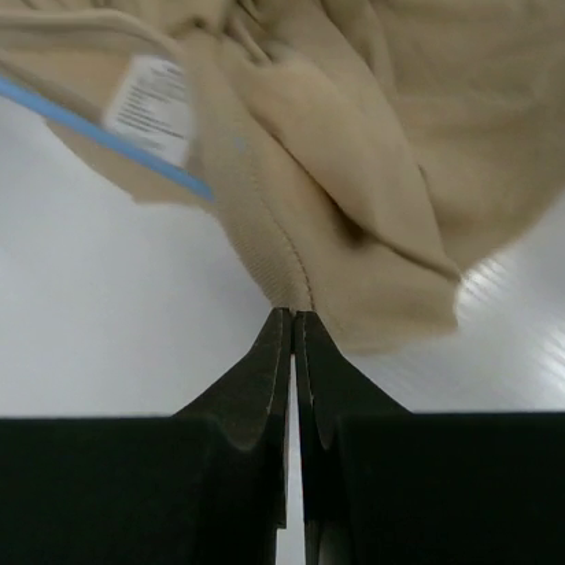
Question: In the real world, how wide is the label? (Unit: meters)
Answer: Something like 0.027 m.

Question: Between the label and the t-shirt, what's closest to the camera?
Answer: The label is closer to the camera.

